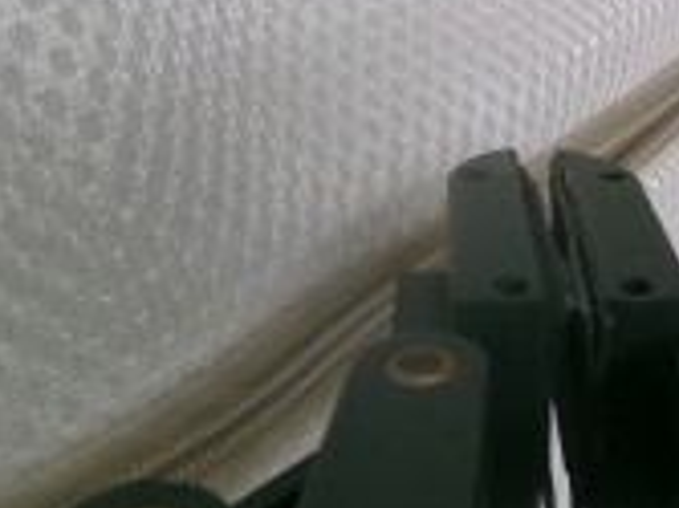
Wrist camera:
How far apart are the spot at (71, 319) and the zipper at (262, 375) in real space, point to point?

2.4 cm

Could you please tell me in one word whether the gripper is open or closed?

Closed

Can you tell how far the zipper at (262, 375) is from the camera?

11.7 cm

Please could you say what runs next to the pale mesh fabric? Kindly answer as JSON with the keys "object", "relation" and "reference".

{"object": "beige band with zipper", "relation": "next to", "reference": "pale mesh fabric"}

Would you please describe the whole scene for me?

A close-up view shows a pale, whitish mesh fabric filling much of the photo, with a beige band and a zipper running diagonally from the lower left to the upper right. Dark gripper jaws extend up from the lower right. The image is somewhat blurry.

